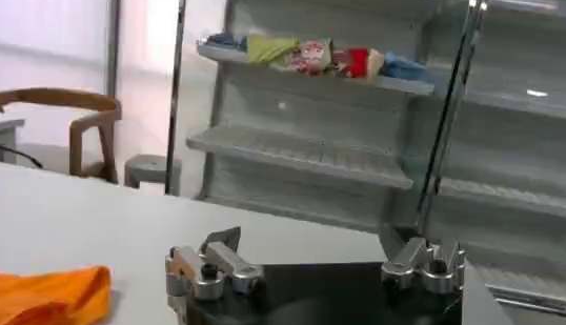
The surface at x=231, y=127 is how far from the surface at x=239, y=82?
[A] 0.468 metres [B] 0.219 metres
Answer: [B] 0.219 metres
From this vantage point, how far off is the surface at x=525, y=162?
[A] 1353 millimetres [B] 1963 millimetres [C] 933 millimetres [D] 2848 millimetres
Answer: [A] 1353 millimetres
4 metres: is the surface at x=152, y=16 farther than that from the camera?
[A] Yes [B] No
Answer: [B] No
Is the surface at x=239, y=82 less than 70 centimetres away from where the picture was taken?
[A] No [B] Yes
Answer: [A] No
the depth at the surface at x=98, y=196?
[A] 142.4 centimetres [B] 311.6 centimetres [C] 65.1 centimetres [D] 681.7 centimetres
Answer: [C] 65.1 centimetres
